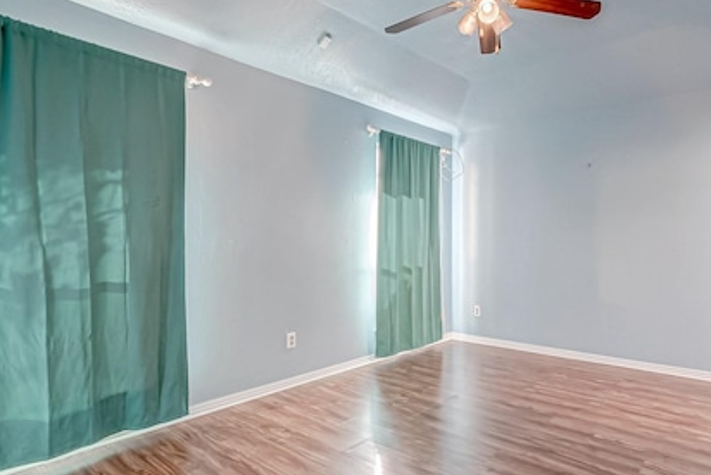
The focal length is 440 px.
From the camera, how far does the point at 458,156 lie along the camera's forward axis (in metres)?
5.01

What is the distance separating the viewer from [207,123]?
10.3 feet

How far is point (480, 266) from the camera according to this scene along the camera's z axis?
4.78 m

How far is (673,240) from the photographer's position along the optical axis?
3.46m

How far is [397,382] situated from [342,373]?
525mm

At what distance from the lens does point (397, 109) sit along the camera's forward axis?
4345mm

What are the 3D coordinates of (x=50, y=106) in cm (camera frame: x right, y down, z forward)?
(-152, -67, 246)

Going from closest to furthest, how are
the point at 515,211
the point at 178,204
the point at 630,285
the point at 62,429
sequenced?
1. the point at 62,429
2. the point at 178,204
3. the point at 630,285
4. the point at 515,211

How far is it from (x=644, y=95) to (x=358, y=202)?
269 cm

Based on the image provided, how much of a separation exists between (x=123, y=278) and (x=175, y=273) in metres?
0.28

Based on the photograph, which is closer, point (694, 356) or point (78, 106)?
point (78, 106)

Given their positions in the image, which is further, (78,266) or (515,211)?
(515,211)

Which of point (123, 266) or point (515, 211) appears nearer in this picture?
point (123, 266)

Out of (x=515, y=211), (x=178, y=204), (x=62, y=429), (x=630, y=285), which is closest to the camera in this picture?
(x=62, y=429)

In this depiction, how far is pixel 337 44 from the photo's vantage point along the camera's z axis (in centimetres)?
331

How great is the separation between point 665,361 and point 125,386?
13.1 ft

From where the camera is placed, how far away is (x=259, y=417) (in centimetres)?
296

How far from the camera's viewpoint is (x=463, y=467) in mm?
2164

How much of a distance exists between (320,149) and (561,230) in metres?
2.43

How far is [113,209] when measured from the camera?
2667 mm

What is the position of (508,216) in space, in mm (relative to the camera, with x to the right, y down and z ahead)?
(1645, -221, 4546)

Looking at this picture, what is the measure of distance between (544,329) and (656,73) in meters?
2.49

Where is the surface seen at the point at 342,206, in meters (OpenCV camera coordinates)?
(-0.09, -0.27, 3.94)
